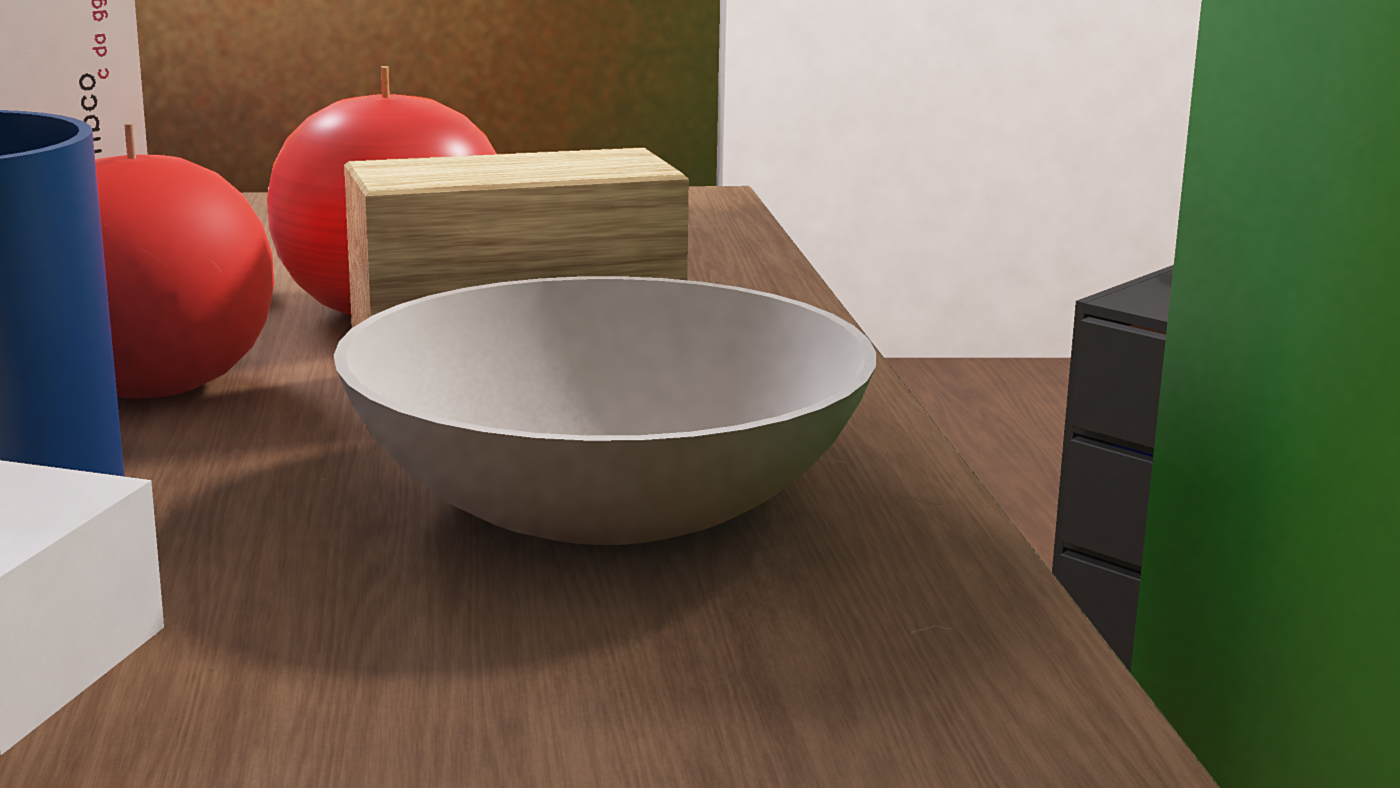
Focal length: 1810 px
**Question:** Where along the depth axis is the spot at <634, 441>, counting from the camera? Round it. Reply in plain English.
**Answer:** 16 inches from the camera.

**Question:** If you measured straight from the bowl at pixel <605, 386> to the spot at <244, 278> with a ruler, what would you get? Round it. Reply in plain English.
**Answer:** It's about 4 inches.

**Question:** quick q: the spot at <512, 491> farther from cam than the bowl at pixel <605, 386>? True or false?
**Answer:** False.

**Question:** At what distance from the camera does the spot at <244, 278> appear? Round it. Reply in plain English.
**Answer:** Estimated at 21 inches.

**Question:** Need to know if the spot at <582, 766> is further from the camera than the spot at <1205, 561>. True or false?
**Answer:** False.

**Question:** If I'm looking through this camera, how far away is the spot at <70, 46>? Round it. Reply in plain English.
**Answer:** Maybe 23 inches.

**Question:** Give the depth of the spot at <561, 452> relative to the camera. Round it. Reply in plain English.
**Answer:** The spot at <561, 452> sits about 16 inches away.

